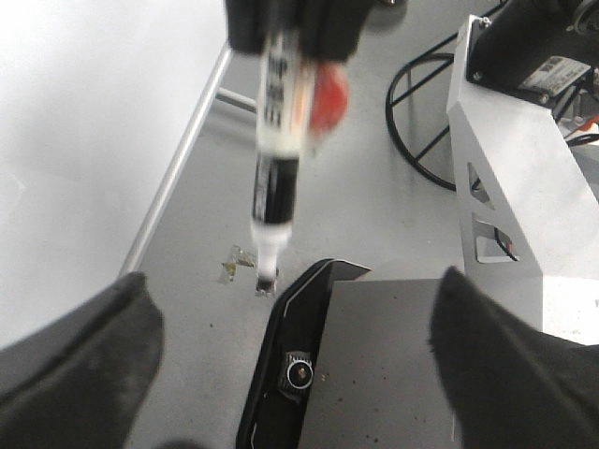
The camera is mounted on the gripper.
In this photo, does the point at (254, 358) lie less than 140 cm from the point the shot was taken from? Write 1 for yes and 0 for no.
1
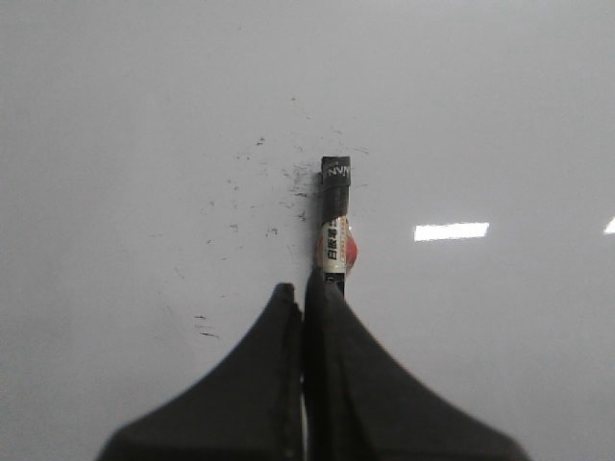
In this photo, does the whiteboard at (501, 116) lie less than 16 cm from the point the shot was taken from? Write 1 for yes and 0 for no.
0
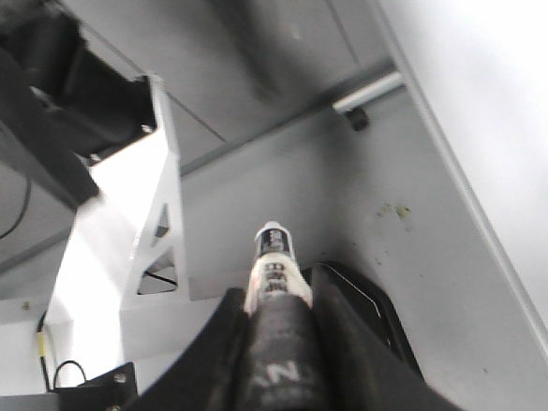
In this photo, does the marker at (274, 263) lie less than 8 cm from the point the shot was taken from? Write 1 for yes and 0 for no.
0
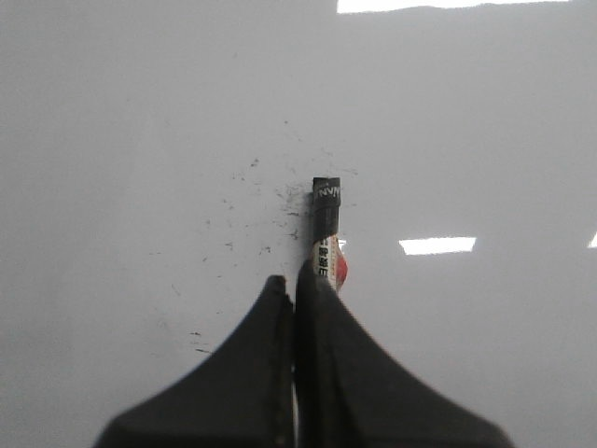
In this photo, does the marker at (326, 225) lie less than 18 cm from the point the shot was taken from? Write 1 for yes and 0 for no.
0
